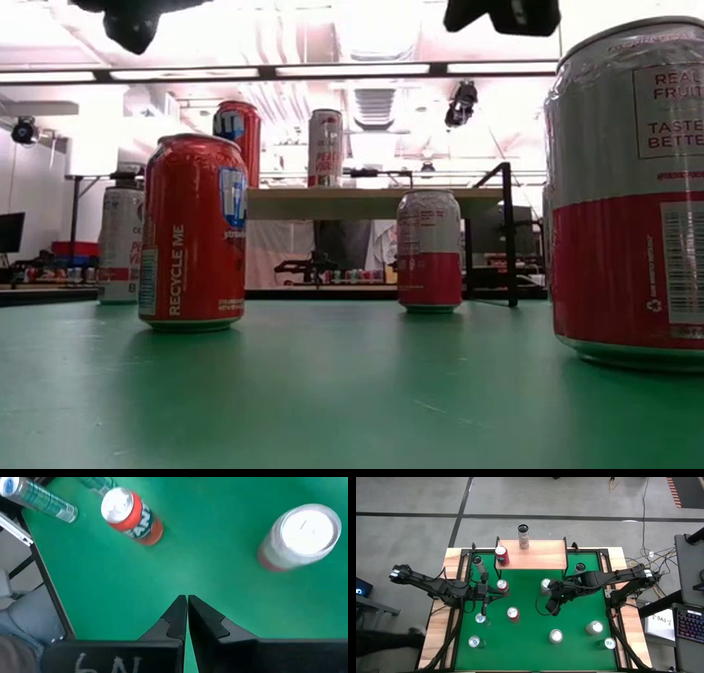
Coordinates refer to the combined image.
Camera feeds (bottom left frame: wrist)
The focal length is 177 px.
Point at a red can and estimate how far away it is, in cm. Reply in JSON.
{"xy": [132, 516], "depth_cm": 25.8}
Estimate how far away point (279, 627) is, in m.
0.293
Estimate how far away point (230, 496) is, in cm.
33.6
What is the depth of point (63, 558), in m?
0.436
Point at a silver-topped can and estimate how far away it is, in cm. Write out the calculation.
Pixel: (302, 533)
Edge pixels: (287, 512), (309, 563)
Apparent size = √((309 - 287)² + (563 - 512)²) = 56 px
Real size ≈ 6.4 cm
Depth = focal length · real size / apparent size = 177 · 6.4 / 56 = 20.2 cm
